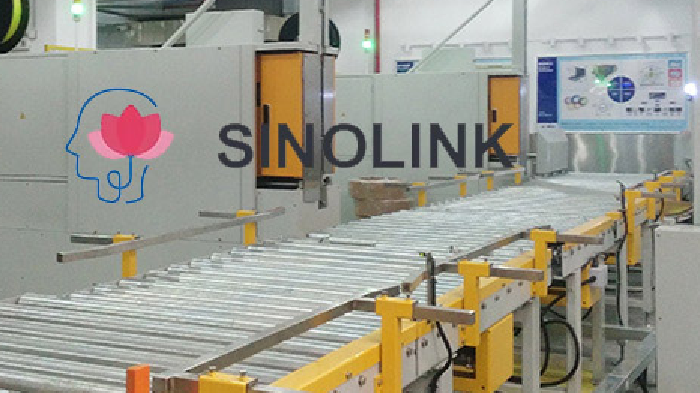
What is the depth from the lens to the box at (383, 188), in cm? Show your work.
Opposite edges: (348, 188), (410, 188)
Actual span across the view ≈ 46.7 cm
Apparent span = 410 − 348 = 62 px
Focal length ≈ 890 px
Depth = focal length × actual span / apparent span = 890 × 46.7 / 62 = 670.4 cm
